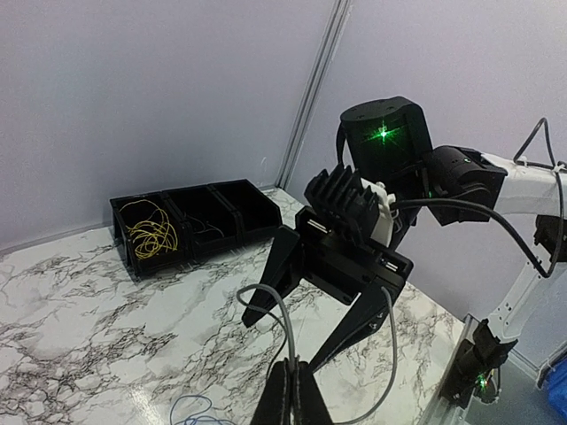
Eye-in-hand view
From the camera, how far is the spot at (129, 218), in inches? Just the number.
22.5
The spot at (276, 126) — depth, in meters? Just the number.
0.861
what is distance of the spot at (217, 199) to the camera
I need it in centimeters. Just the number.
65.8
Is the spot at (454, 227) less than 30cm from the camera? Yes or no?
No.
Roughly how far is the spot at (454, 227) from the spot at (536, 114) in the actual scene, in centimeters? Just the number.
35.4
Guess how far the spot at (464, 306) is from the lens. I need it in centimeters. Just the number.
69.6
